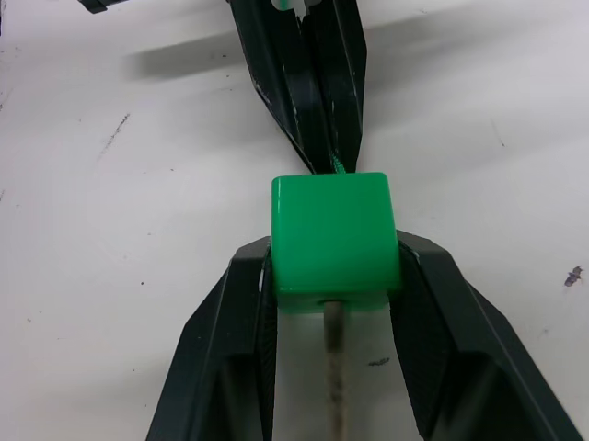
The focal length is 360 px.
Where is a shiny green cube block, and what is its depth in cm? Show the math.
Position in the image: (333, 234)
Endpoints: (271, 243), (396, 239)
Span in the image = sqrt((396 - 271)^2 + (243 - 239)^2) = 125 px
Actual span: about 2.7 cm
Depth = focal length * actual span / span in the image = 360 * 2.7 / 125 = 7.8 cm
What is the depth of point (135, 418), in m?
0.09
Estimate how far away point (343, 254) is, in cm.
7.7
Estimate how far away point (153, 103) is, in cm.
13.1
